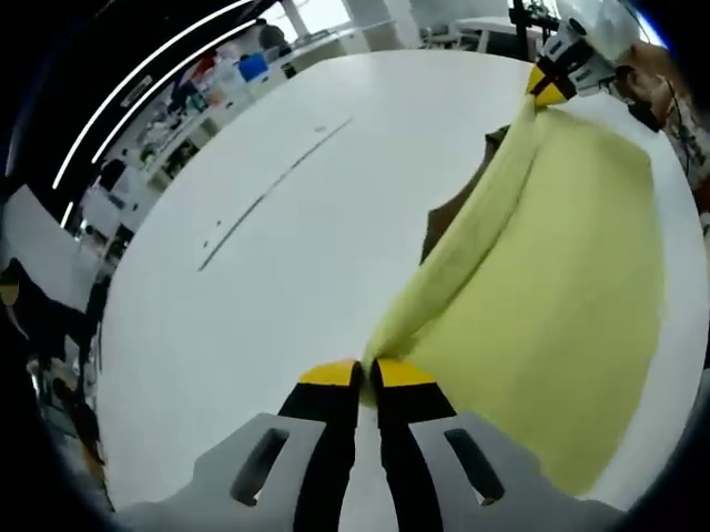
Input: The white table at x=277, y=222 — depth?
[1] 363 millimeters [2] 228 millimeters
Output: [2] 228 millimeters
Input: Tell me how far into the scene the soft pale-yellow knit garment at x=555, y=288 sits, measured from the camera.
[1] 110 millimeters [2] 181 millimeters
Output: [1] 110 millimeters
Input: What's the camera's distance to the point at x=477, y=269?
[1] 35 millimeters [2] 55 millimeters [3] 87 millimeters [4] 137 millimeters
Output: [4] 137 millimeters
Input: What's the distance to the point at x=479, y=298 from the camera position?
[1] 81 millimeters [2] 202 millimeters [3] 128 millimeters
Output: [3] 128 millimeters
